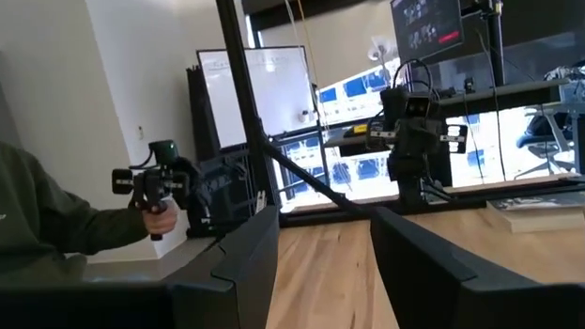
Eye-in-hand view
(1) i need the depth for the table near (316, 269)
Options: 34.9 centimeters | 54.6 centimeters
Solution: 54.6 centimeters
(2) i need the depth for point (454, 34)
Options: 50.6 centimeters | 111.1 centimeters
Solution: 111.1 centimeters
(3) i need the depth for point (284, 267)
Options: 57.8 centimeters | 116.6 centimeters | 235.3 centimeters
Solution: 57.8 centimeters
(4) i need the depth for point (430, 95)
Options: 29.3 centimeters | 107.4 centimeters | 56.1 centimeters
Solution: 56.1 centimeters
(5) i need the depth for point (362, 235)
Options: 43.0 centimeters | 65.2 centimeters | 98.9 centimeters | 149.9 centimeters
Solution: 65.2 centimeters
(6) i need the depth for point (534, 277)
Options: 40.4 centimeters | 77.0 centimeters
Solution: 40.4 centimeters
